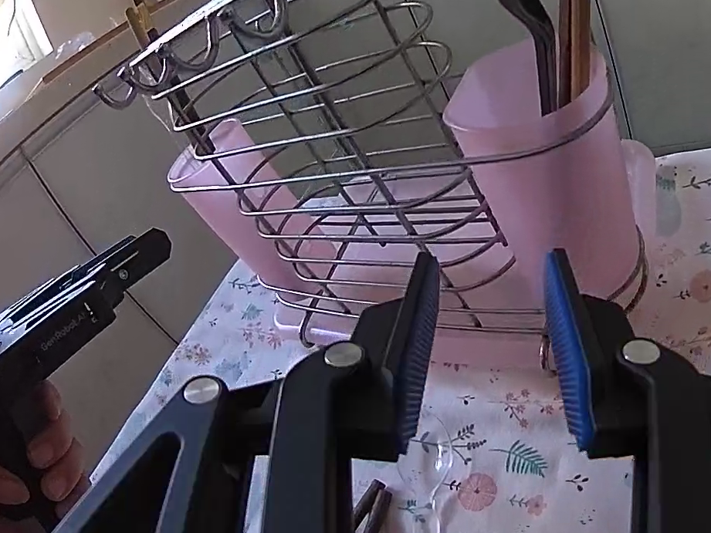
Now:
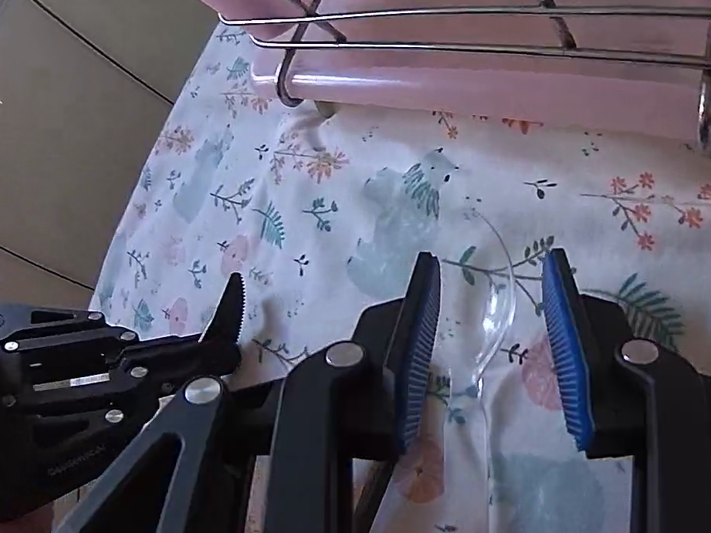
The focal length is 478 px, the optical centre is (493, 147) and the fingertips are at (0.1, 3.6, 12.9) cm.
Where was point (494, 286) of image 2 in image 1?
[440, 452]
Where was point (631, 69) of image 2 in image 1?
[512, 336]
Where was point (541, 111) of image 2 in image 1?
[466, 358]
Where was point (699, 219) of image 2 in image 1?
[551, 409]
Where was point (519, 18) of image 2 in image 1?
[453, 310]
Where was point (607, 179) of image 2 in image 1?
[503, 393]
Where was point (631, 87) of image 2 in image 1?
[514, 344]
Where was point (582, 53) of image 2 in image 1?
[485, 329]
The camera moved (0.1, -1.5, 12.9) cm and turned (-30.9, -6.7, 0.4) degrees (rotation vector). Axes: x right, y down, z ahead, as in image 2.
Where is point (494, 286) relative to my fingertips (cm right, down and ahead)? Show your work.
Same point in image 1: (440, 452)
Lens distortion: too large to triangulate
Depth ≈ 14.5 cm
Right of the camera ≈ 0.0 cm
Down from the camera ≈ 4.4 cm
From the fingertips = (right, down, depth) − fingertips = (0.0, 4.4, 14.5) − (0.1, 3.6, 12.9) = (-0.1, 0.8, 1.6) cm
If I closed now, would that point be between the fingertips? maybe
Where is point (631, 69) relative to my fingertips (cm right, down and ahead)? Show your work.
Same point in image 1: (512, 336)
Lens distortion: too large to triangulate
Depth ≈ 11.9 cm
Right of the camera ≈ 3.6 cm
Down from the camera ≈ -2.0 cm
From the fingertips = (right, down, depth) − fingertips = (3.6, -2.0, 11.9) − (0.1, 3.6, 12.9) = (3.5, -5.6, -1.0) cm
If I closed now, would that point be between the fingertips? no
